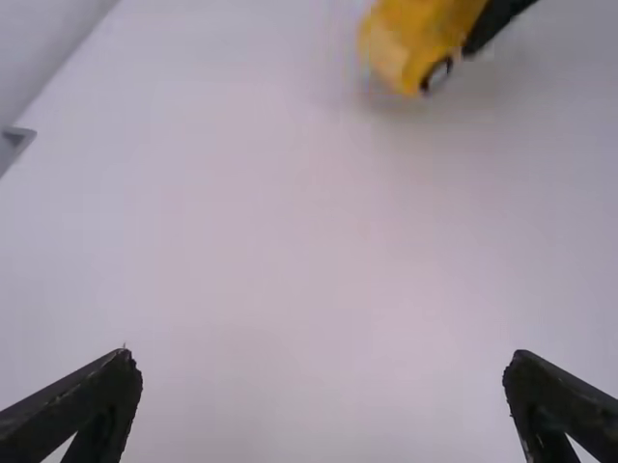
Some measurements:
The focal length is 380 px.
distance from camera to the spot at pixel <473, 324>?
0.198 m

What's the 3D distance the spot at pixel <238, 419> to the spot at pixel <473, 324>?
0.131 m

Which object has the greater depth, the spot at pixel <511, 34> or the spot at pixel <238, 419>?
The spot at pixel <511, 34>

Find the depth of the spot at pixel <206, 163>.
0.277 m

